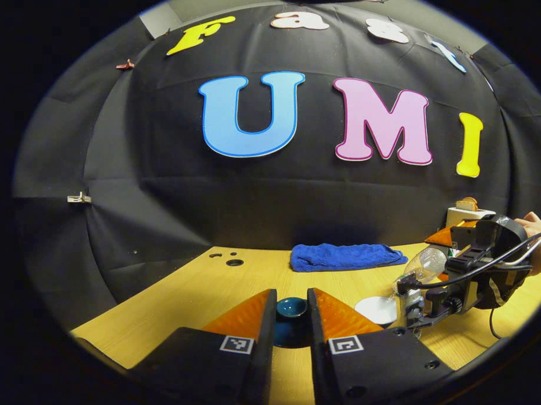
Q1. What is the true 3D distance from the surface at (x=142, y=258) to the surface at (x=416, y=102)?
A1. 130.7 cm

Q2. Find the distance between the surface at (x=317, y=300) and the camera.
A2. 11.1 cm

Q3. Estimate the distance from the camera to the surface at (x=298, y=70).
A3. 45.1 cm

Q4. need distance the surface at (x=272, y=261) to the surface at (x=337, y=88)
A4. 63.9 cm

